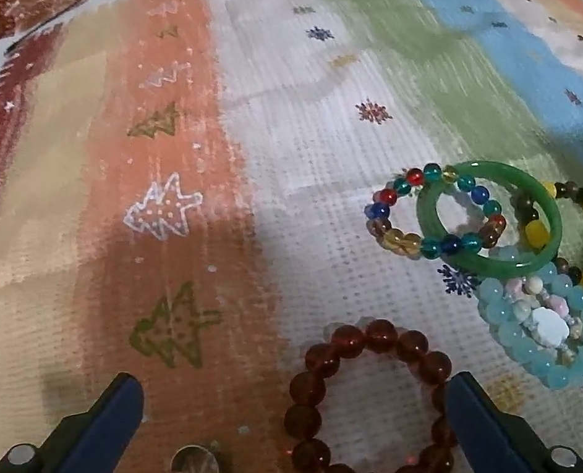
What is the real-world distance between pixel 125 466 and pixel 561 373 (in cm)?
19.2

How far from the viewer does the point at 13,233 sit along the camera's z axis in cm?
19.3

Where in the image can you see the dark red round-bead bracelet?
[368, 415]

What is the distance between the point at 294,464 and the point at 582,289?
16.1cm

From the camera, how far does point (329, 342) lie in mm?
149

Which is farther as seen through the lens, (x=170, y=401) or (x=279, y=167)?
(x=279, y=167)

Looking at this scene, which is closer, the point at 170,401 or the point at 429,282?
the point at 170,401

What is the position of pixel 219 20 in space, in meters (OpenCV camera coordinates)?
(-0.068, -0.208, 0.316)

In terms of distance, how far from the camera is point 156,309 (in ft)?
0.524

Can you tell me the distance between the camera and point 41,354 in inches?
5.84

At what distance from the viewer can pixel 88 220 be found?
191 mm

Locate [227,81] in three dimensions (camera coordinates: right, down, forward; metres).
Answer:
(-0.045, -0.111, 0.251)

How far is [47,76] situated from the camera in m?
0.298

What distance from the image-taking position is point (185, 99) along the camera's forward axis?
0.793 feet

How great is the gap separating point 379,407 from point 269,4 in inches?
14.39

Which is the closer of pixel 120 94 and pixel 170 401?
pixel 170 401

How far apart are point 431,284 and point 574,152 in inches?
6.62

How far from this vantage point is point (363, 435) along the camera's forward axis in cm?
12.7
